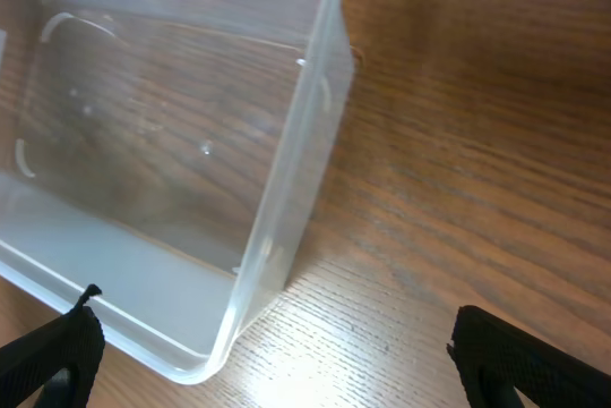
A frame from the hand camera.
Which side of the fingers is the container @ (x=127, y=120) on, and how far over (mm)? left: 118 millimeters
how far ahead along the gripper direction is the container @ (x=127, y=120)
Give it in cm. about 21.8 centimeters
